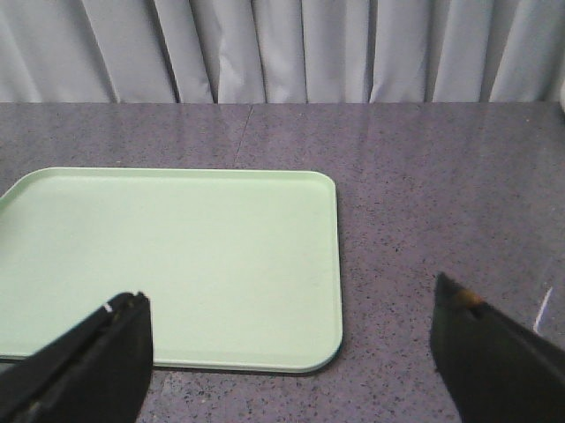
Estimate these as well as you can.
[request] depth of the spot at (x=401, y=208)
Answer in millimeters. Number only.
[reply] 475
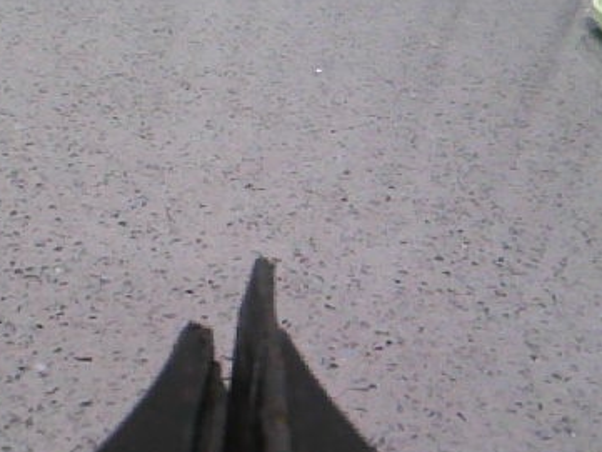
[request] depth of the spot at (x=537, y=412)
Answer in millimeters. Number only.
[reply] 212
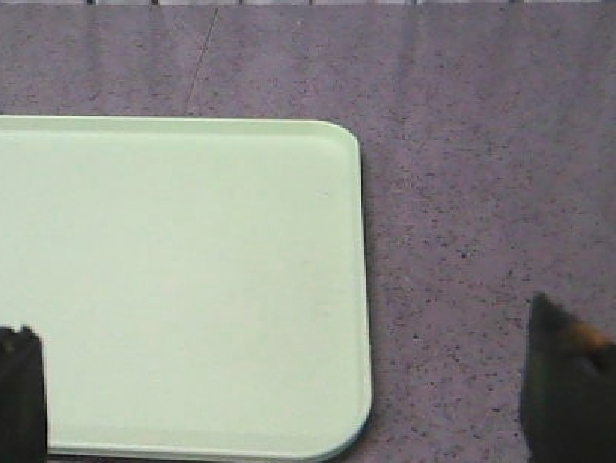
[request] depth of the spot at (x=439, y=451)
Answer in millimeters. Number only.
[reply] 334
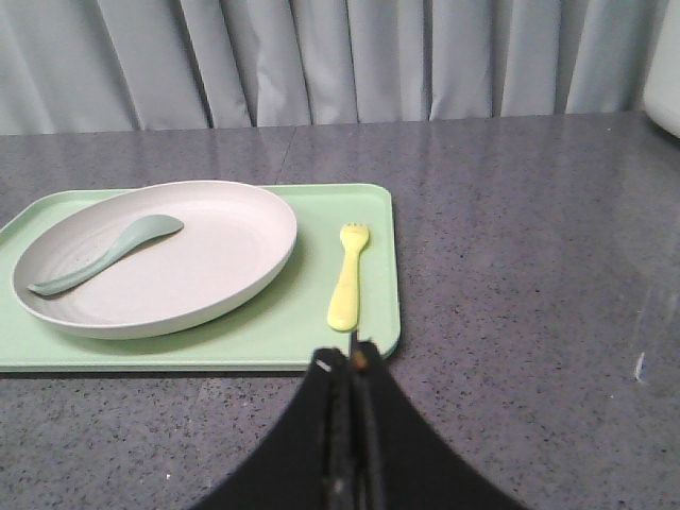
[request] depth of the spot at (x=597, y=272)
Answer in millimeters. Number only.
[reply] 414
